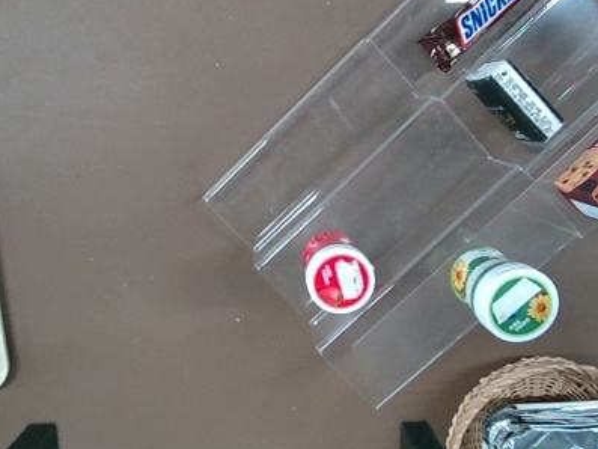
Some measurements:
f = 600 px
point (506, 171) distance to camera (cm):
61.0
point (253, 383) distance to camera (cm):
65.3
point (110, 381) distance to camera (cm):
65.1
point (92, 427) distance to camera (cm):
65.9
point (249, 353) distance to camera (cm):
64.7
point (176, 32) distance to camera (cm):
58.7
